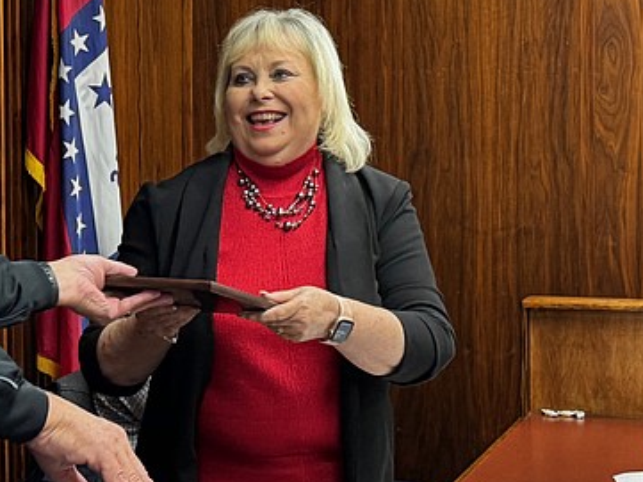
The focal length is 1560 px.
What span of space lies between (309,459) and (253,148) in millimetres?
618

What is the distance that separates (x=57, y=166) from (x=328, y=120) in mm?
1445

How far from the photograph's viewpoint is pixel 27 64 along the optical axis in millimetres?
4383

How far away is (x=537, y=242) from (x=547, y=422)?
1101 mm

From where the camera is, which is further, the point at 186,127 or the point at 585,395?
the point at 186,127

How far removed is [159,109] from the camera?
539cm

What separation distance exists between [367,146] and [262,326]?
0.52 meters

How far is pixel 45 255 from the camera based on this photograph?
434cm

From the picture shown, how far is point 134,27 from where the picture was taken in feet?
16.9

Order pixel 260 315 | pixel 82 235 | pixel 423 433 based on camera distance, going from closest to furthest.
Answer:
1. pixel 260 315
2. pixel 82 235
3. pixel 423 433

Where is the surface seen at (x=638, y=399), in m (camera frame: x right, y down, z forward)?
(0.91, 0.46, 4.65)

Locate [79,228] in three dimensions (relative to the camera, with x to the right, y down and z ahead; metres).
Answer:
(-0.68, -0.03, 4.33)

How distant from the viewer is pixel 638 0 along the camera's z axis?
5.34 meters

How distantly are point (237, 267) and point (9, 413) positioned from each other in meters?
1.30

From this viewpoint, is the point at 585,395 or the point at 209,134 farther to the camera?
the point at 209,134

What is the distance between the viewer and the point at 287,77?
308 centimetres

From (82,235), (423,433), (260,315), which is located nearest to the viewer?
(260,315)

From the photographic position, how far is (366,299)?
291cm

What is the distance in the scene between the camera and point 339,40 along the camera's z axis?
553cm

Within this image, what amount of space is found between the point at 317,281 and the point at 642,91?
273cm

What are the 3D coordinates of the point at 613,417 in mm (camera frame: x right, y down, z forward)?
(839, 508, 4625)

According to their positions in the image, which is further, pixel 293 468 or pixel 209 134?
pixel 209 134

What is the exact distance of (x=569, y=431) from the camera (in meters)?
4.30
